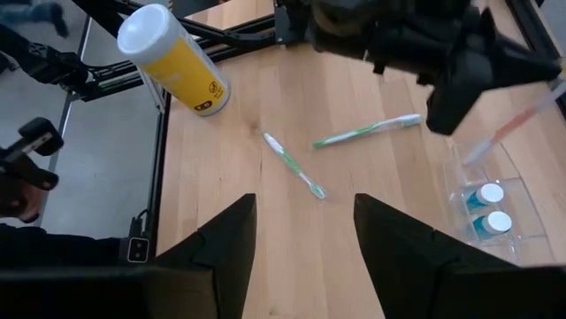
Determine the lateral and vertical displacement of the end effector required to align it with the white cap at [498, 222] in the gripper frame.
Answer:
Right 0.24 m, down 0.13 m.
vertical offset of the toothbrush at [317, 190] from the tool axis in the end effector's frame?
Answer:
Down 0.17 m.
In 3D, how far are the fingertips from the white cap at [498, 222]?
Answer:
0.32 m.
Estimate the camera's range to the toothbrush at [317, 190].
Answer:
0.49 m.
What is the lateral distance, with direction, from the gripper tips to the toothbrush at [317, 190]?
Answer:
Right 0.05 m.
